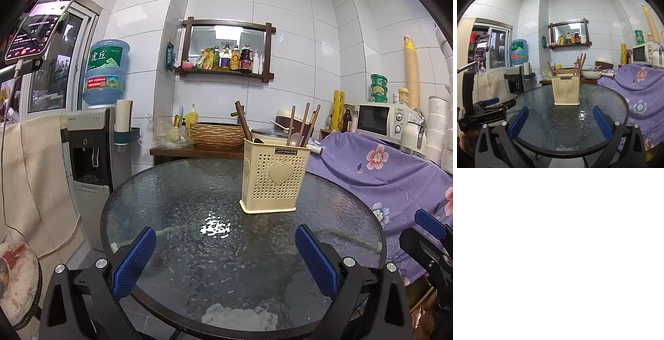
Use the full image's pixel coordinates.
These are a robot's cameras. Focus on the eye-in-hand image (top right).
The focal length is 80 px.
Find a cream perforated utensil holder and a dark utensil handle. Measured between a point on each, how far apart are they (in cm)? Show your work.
Cream perforated utensil holder: at (567, 89), depth ≈ 38.4 cm
Dark utensil handle: at (550, 68), depth ≈ 41.5 cm
Gap across the image ≈ 13.7 cm
Depth gap = 41.5 − 38.4 = 3.1 cm
Total distance = √(gap across the image² + depth gap²) = √(13.7² + 3.1²) = 14.0 cm
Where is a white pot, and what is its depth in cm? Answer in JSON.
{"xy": [591, 74], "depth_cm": 92.0}
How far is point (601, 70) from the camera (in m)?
0.92
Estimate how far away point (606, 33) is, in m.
1.06
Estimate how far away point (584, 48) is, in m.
1.27
